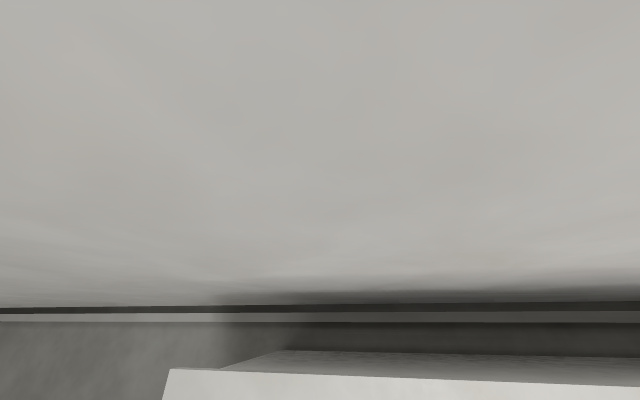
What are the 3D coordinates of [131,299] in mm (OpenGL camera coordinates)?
(-991, -523, -1189)

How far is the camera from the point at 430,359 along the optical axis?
102.5 centimetres

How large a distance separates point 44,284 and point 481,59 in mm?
1204

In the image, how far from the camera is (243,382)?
1.903 feet

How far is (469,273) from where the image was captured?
0.555 m

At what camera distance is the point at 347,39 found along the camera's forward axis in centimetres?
9.9

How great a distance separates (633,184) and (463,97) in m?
0.218

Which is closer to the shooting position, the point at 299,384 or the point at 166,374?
the point at 299,384

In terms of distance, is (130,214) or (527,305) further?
(527,305)

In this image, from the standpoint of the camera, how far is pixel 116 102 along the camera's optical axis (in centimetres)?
12.8

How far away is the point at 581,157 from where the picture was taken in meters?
0.169

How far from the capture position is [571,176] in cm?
19.0

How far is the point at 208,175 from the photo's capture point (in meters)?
0.191

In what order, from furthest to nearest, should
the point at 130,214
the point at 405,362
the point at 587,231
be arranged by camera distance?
1. the point at 405,362
2. the point at 587,231
3. the point at 130,214

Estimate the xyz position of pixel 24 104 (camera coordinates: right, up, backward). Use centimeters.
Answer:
(-16.9, 5.5, -12.9)

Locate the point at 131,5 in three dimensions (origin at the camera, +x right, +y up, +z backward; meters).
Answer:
(-0.074, 0.076, -0.089)

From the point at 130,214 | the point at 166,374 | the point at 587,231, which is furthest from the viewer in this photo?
the point at 166,374

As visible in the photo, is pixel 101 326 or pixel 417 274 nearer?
pixel 417 274

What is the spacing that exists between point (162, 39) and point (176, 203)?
0.174 meters

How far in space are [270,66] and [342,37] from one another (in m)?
0.036

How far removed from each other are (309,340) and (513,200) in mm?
1441

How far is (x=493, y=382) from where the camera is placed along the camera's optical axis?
0.498 meters

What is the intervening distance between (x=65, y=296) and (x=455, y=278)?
164.7 centimetres
